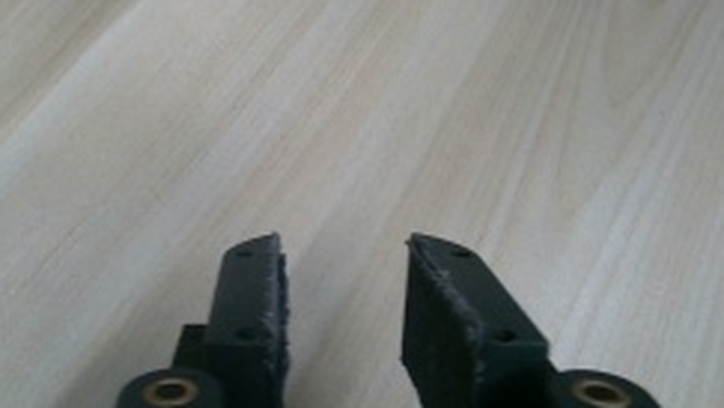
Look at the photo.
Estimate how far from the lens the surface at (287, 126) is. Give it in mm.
158 mm.

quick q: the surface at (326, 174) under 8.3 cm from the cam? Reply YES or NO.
NO.

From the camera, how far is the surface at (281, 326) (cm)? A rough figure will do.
9 cm.

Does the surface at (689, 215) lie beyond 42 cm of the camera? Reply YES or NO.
NO.

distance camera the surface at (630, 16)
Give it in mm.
203 mm.

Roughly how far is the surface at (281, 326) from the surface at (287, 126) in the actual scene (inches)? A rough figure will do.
3 in.

